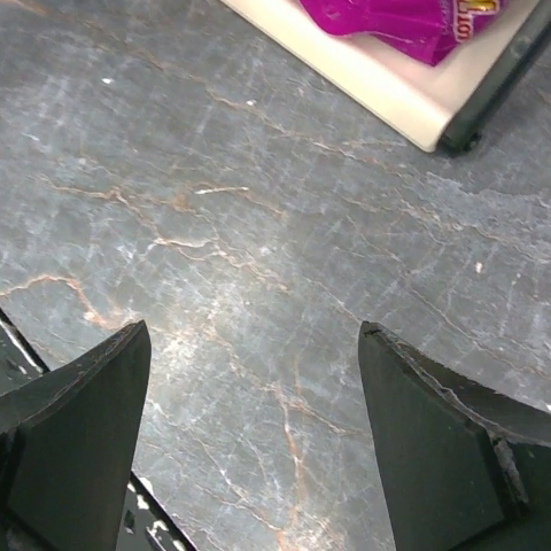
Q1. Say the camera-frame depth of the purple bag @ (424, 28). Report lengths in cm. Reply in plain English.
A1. Relative to the camera, the purple bag @ (424, 28) sits at a depth of 25 cm.

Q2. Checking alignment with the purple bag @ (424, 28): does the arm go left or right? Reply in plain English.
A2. Horizontally, the purple bag @ (424, 28) is offset from the gripper to the right.

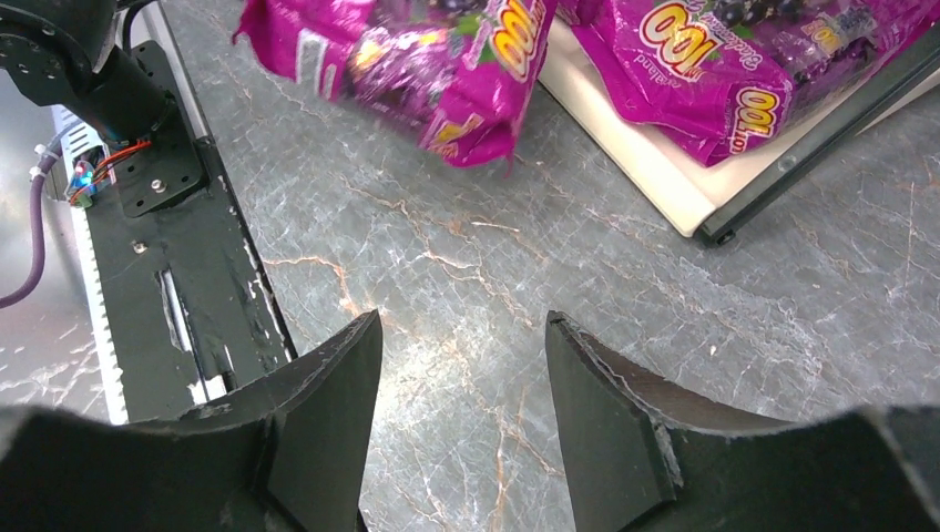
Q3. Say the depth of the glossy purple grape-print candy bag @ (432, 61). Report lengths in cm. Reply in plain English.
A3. Relative to the camera, the glossy purple grape-print candy bag @ (432, 61) sits at a depth of 24 cm.

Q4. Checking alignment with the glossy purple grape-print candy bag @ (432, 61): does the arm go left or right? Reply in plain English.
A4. Horizontally, the glossy purple grape-print candy bag @ (432, 61) is offset from the gripper to the left.

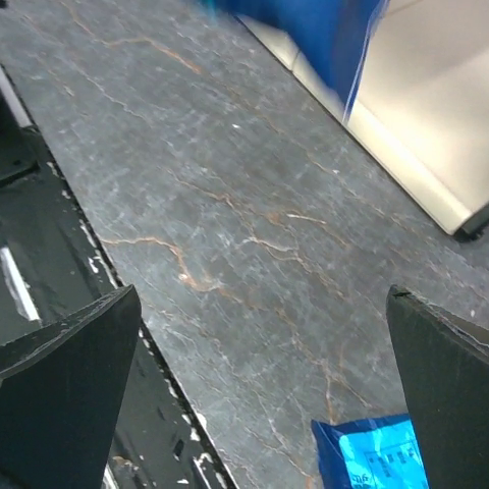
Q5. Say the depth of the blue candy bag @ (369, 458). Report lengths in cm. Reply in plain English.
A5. Relative to the camera, the blue candy bag @ (369, 458) sits at a depth of 26 cm.

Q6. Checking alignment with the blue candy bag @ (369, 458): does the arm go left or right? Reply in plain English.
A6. Horizontally, the blue candy bag @ (369, 458) is offset from the gripper to the right.

